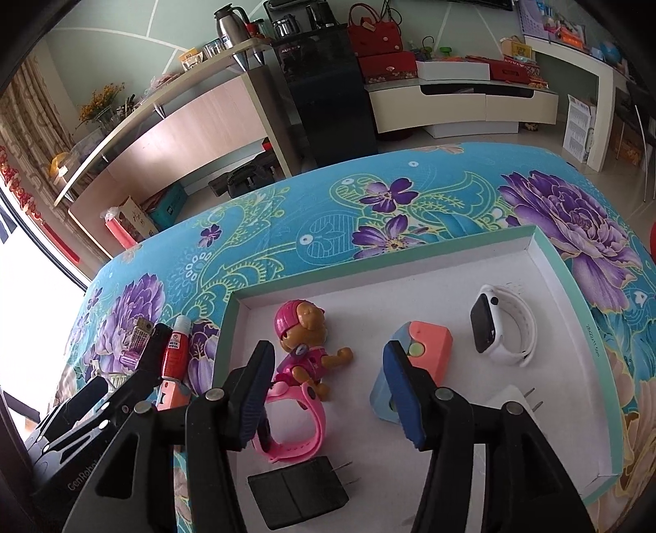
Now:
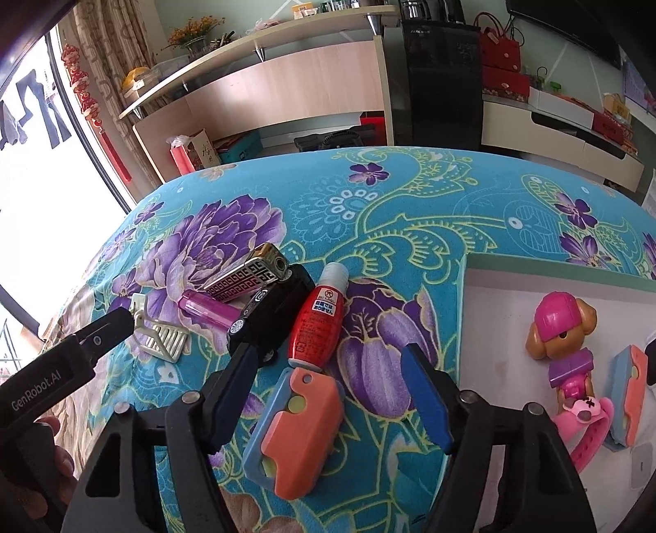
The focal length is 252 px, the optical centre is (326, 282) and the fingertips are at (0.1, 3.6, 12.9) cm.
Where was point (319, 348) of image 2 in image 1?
[172, 367]
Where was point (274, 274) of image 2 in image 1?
[147, 333]
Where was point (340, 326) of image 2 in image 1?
[187, 352]
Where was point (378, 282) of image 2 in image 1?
[206, 320]
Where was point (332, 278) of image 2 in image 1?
[177, 326]
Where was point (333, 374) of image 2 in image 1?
[186, 380]
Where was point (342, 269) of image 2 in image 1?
[184, 319]
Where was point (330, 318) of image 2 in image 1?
[177, 350]
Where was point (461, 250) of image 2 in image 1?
[255, 281]
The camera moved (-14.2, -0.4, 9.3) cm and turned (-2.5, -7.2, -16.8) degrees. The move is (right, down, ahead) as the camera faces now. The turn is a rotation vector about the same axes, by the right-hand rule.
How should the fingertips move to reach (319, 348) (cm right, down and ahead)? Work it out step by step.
Match in image 1: (172, 367)
Lens distortion: too large to triangulate
Depth: about 13.8 cm
Right of the camera = (x - centre x) * depth / focal length = (319 - 326) * 13.8 / 252 = -0.4 cm
Down from the camera = (y - centre y) * depth / focal length = (348 - 282) * 13.8 / 252 = 3.6 cm
Offset = (right, down, depth) - fingertips = (-0.4, 3.6, 13.8) - (0.1, 3.6, 12.9) = (-0.5, 0.0, 0.9) cm
If I closed now, would that point be between the fingertips? maybe
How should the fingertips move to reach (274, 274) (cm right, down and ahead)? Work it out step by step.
Match in image 1: (147, 333)
Lens distortion: too large to triangulate
Depth: about 14.9 cm
Right of the camera = (x - centre x) * depth / focal length = (274 - 326) * 14.9 / 252 = -3.1 cm
Down from the camera = (y - centre y) * depth / focal length = (274 - 282) * 14.9 / 252 = -0.5 cm
Offset = (right, down, depth) - fingertips = (-3.1, -0.5, 14.9) - (0.1, 3.6, 12.9) = (-3.2, -4.1, 2.0) cm
If I closed now, would that point be between the fingertips? no
